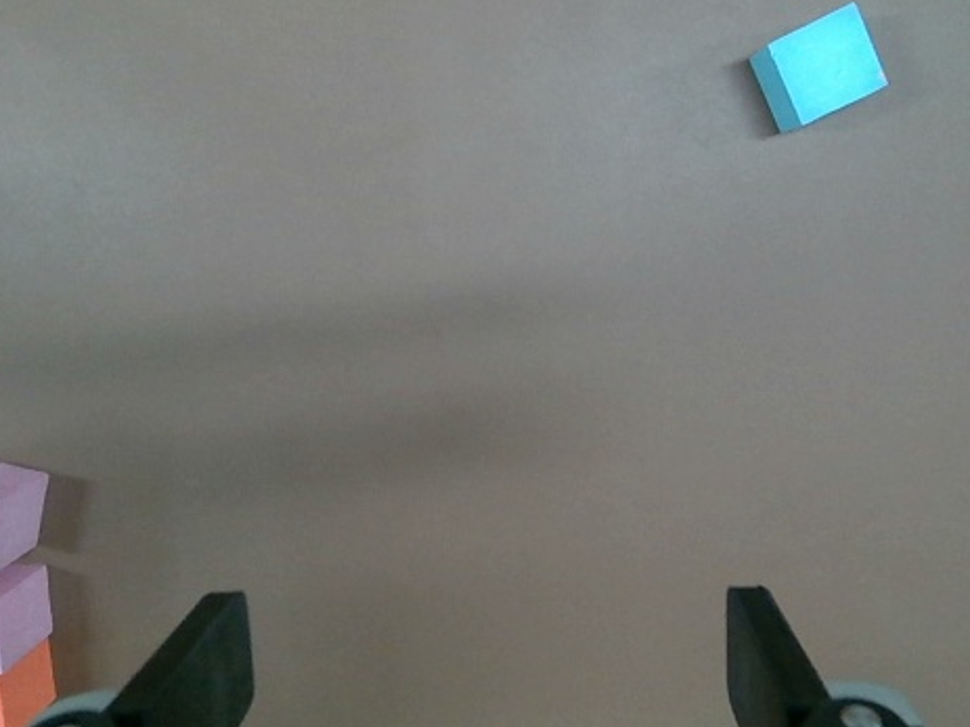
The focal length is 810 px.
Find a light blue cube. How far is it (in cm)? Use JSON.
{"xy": [816, 72], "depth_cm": 52.6}
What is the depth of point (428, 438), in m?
0.629
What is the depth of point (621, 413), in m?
0.620
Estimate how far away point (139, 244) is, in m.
0.613
